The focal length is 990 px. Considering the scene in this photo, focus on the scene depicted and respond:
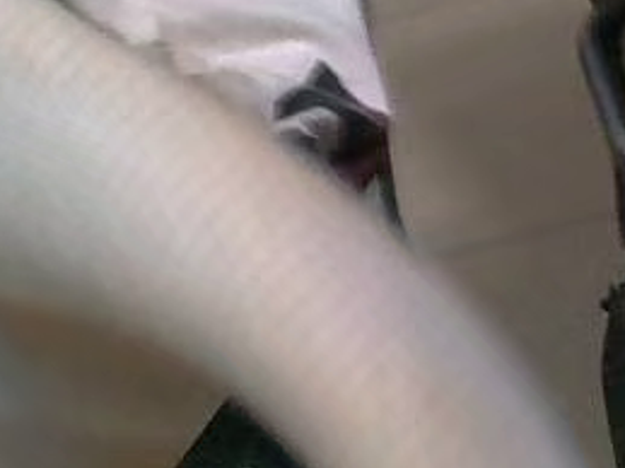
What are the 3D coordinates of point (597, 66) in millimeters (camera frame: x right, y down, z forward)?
(211, -123, 706)

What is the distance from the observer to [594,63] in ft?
2.324

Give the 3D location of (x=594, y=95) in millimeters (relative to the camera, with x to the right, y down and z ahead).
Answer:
(205, -100, 692)

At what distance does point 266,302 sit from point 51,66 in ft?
0.067

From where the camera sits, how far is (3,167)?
0.066 metres

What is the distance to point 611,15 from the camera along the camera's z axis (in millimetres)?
746

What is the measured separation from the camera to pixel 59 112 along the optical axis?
0.064 metres

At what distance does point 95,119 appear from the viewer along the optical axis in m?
0.063

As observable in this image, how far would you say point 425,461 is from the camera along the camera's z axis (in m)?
0.060

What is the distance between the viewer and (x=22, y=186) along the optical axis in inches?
2.61

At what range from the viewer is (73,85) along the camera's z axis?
64mm

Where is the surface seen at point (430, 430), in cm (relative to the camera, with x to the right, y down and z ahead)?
(0.7, 1.2, 6.1)

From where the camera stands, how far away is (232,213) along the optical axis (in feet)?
0.205
